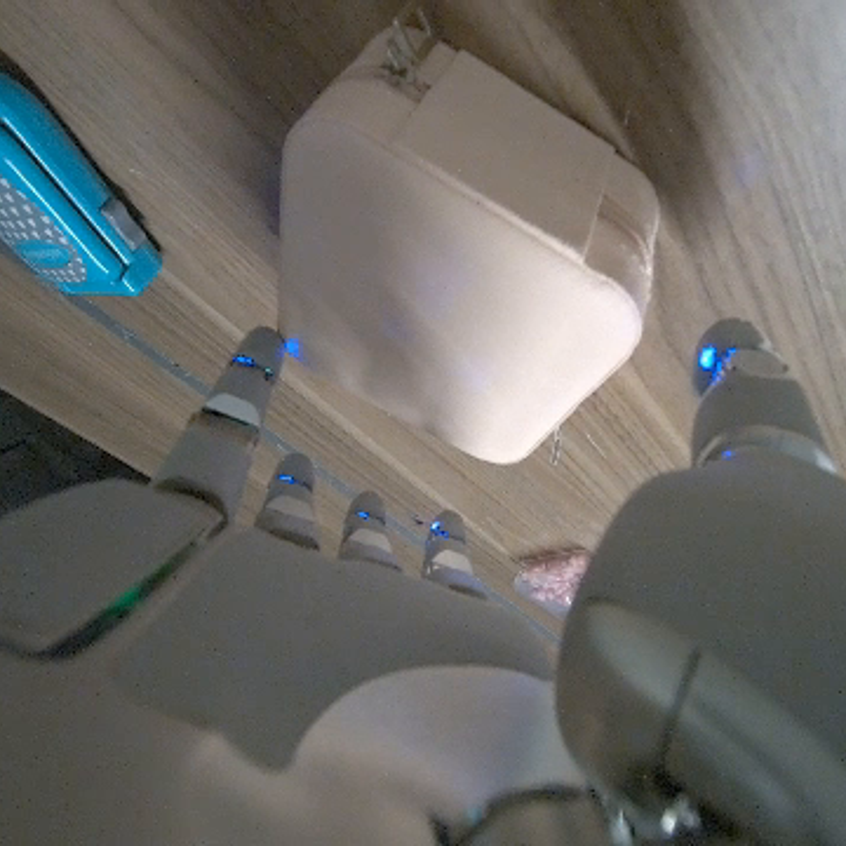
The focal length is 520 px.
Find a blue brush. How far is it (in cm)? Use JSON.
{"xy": [29, 175], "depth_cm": 19.2}
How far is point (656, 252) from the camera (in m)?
0.17
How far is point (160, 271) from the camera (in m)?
0.25
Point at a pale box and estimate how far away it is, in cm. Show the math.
Pixel: (457, 245)
Edges: (286, 136), (619, 366)
Size in pixels = √((619 - 286)² + (366 - 136)²) = 405 px
Actual size ≈ 9.5 cm
Depth = focal length × actual size / size in pixels = 520 × 9.5 / 405 = 12.2 cm
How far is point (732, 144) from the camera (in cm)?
13.5
